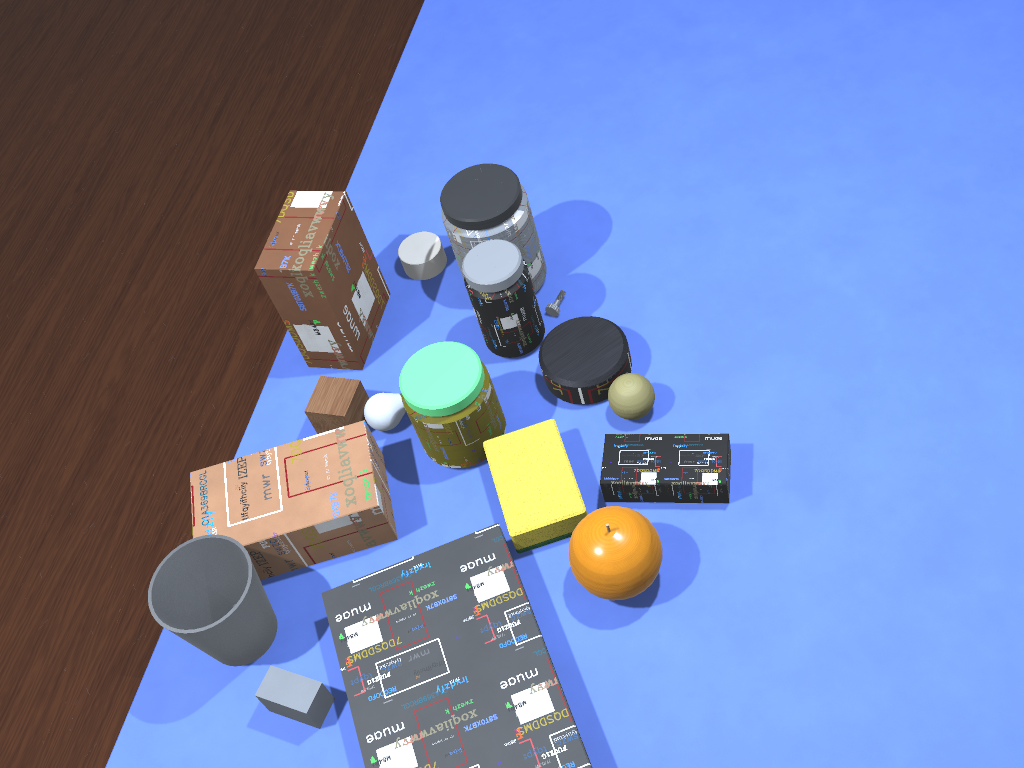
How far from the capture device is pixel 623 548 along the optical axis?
0.954m

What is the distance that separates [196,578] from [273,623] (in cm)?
7.6

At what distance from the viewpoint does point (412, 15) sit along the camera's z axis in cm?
284.2

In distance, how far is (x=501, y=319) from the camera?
113.1 cm

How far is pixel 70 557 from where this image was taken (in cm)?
208.5

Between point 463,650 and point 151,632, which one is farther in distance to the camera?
point 151,632

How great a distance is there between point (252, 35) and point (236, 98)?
234 millimetres

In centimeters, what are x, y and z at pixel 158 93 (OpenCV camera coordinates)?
(-83.9, -69.0, 286.4)

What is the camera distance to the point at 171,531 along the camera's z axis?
207.4cm

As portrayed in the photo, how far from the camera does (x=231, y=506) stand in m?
1.069

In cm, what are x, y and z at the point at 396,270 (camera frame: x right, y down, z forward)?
(-12.4, -12.1, 129.0)

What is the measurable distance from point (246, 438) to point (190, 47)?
2.036 m

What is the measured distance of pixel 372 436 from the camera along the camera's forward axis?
43.85 inches

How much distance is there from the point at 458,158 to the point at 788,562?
629 mm

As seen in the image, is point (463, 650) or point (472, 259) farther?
point (472, 259)

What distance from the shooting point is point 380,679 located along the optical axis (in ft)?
3.173

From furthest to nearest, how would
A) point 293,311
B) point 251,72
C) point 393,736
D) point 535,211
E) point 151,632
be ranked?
point 251,72
point 151,632
point 535,211
point 293,311
point 393,736
